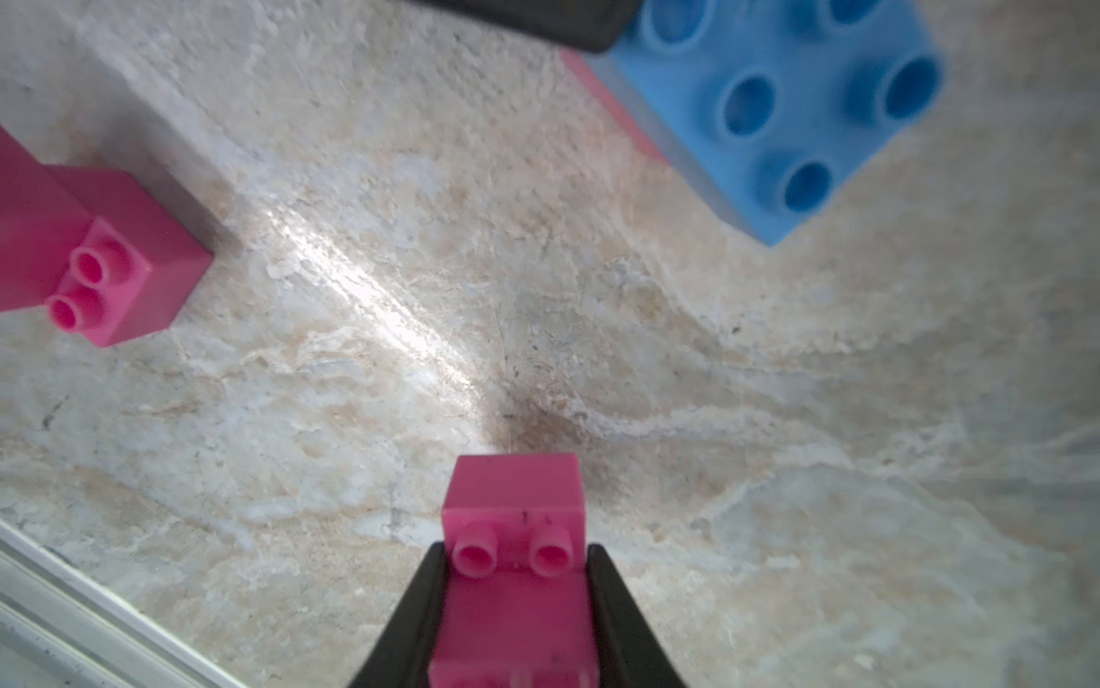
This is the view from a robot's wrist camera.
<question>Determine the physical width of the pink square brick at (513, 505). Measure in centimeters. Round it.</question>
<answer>3cm</answer>
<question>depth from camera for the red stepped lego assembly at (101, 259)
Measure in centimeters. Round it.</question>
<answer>Roughly 9cm from the viewpoint.</answer>
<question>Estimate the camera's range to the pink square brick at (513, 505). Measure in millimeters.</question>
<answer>It's roughly 85mm from the lens.</answer>
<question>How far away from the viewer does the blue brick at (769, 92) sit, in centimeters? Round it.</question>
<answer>Somewhere near 6cm.</answer>
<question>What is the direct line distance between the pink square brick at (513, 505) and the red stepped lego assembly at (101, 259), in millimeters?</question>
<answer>It's about 112mm.</answer>
